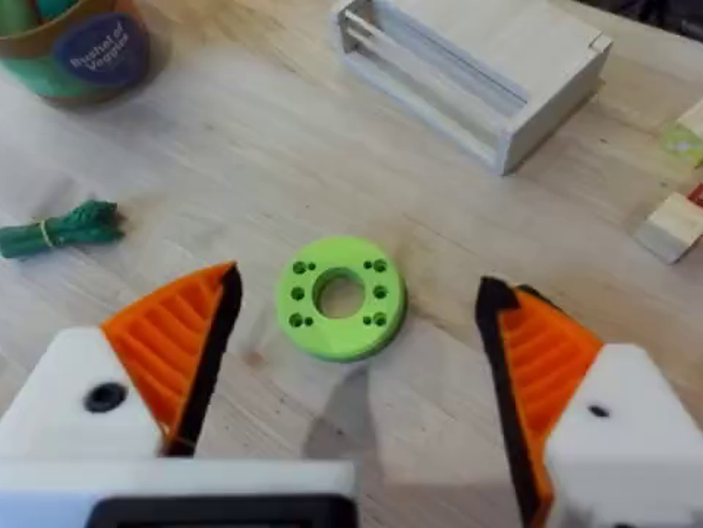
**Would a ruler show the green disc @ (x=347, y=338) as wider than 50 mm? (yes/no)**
yes

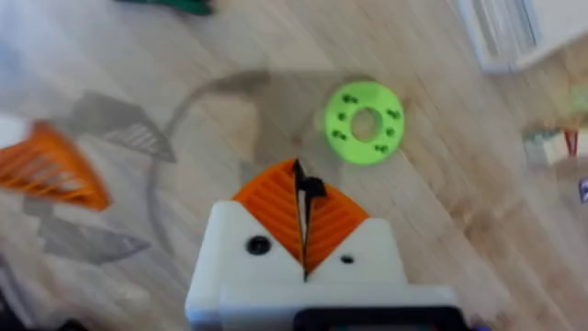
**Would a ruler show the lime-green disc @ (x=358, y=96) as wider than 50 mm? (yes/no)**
yes

